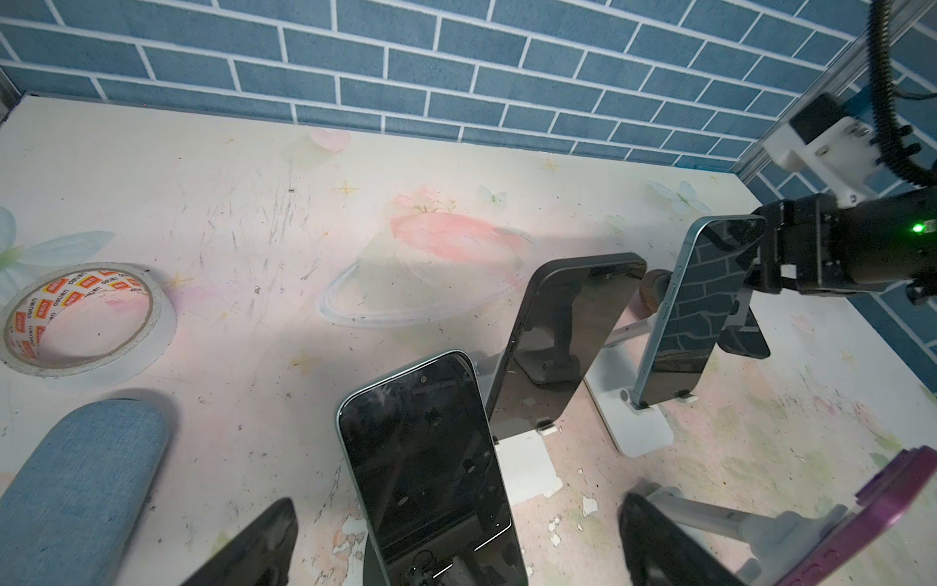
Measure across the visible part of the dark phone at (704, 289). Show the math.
Physical span: about 14.6 cm
Edge pixels: (662, 401), (732, 216)
Span in the image = sqrt((732 - 662)^2 + (401 - 216)^2) = 198 px
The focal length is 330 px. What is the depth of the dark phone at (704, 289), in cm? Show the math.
Depth = focal length * physical span / span in the image = 330 * 14.6 / 198 = 24.3 cm
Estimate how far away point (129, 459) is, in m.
0.20
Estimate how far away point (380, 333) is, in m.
0.32
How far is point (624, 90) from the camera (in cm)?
53.4
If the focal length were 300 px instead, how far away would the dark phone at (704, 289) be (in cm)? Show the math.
Depth = focal length * physical span / span in the image = 300 * 14.6 / 198 = 22.1 cm
